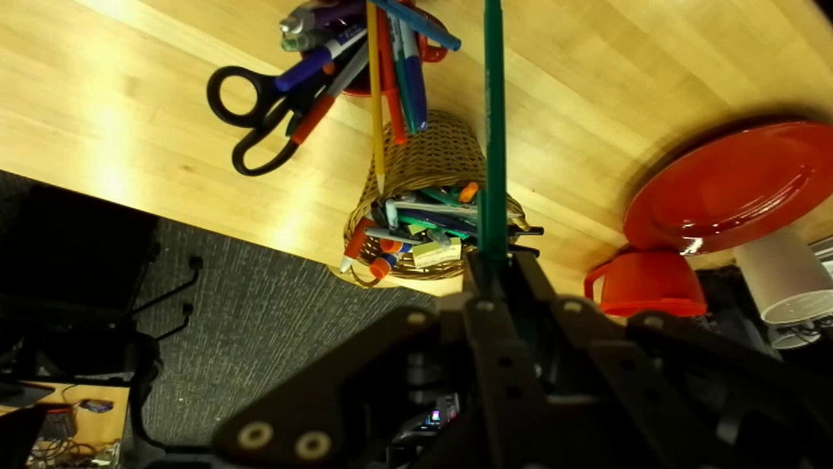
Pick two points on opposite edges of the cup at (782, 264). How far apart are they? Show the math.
Real span ~ 14.6 cm
Edge pixels: (770, 233), (805, 320)
Apparent span = sqrt((805 - 770)**2 + (320 - 233)**2) = 94 px
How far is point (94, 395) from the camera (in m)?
1.859
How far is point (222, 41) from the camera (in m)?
0.411
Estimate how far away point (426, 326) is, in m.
0.116
